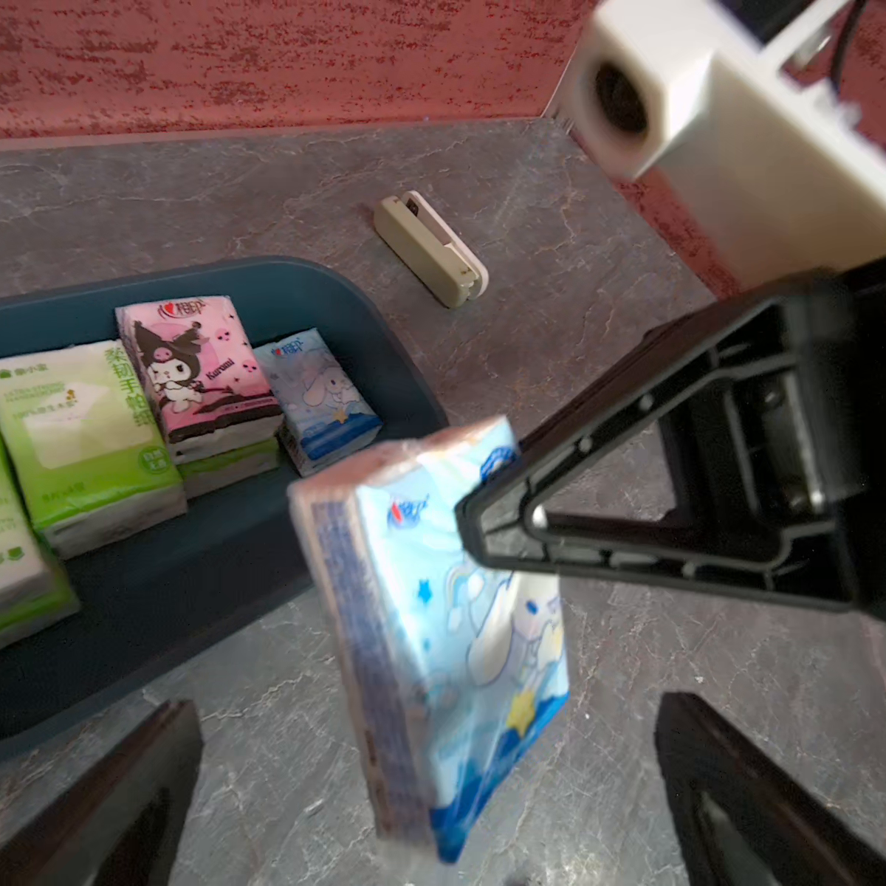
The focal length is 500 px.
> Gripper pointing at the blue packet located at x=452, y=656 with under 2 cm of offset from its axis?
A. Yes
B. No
A
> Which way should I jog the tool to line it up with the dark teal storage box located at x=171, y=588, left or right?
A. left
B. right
A
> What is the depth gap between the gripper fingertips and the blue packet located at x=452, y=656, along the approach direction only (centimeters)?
0.9 cm
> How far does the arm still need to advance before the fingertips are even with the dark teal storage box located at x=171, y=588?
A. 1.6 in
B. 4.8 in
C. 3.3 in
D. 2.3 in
B
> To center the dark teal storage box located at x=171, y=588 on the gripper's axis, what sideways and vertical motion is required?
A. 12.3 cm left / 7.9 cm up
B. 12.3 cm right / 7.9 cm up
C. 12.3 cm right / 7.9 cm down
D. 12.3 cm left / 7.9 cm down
D
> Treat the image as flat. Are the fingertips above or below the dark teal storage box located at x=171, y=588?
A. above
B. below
B
